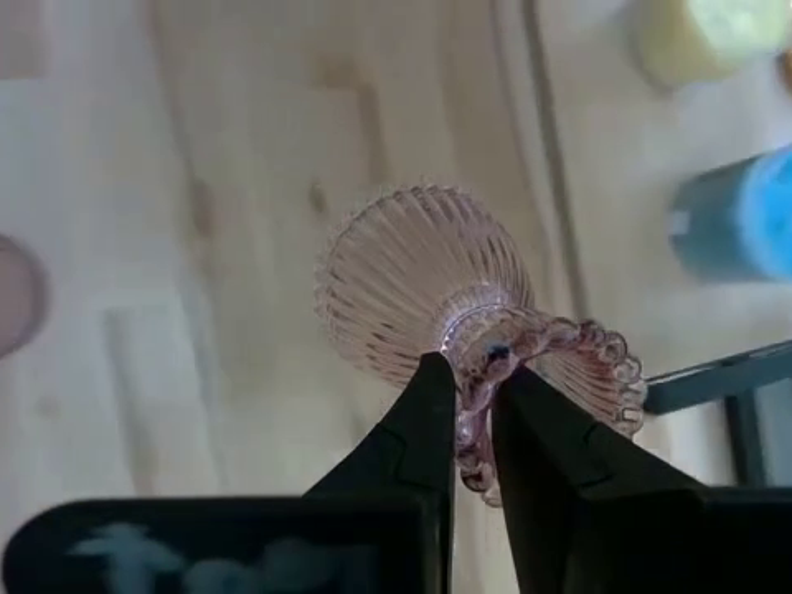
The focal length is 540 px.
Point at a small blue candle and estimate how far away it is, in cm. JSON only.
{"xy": [756, 216], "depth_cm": 19.6}
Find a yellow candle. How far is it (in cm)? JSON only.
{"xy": [702, 38], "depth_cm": 19.5}
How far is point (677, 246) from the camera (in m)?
0.224
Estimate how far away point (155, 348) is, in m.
0.297
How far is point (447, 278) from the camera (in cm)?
13.9
